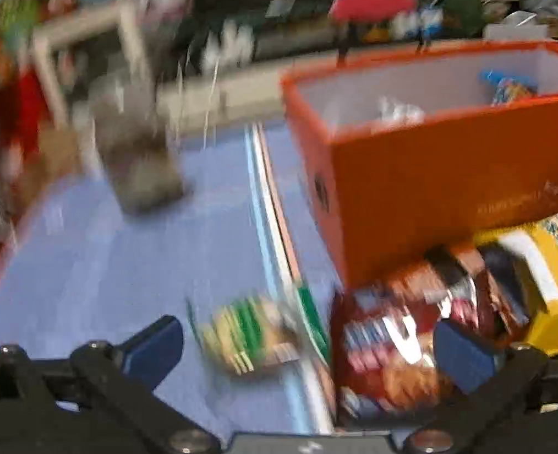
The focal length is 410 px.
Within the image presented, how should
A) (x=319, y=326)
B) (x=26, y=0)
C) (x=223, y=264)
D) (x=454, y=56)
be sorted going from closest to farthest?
(x=319, y=326), (x=223, y=264), (x=454, y=56), (x=26, y=0)

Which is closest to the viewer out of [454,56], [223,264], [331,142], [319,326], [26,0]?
[331,142]

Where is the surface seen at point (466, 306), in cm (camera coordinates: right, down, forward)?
(8.5, 3.6, 17.0)

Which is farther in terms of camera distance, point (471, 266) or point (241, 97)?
point (241, 97)

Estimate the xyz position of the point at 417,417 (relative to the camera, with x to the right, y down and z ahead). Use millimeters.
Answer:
(64, 92, 173)

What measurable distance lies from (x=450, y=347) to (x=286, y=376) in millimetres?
117

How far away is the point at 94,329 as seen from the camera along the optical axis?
0.900ft

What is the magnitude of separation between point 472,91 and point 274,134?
241 mm

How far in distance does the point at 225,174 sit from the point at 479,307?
32.0 cm

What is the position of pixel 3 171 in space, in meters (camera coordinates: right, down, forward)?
(-1.059, -0.206, 1.299)

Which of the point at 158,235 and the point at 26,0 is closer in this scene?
the point at 158,235

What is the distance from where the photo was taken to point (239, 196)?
0.39 meters

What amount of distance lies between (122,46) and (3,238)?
887mm

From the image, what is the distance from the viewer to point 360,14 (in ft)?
4.03

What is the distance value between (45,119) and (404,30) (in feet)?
5.13

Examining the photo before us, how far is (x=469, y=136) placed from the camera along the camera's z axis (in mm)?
204

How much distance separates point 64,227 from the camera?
1.378 ft

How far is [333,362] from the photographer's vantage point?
18.7 centimetres

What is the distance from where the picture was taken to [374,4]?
121.4 cm

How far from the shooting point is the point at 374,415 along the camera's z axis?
0.550ft

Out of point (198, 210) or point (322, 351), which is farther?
point (198, 210)

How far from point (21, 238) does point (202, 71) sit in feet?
3.96

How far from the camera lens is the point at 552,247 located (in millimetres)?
190
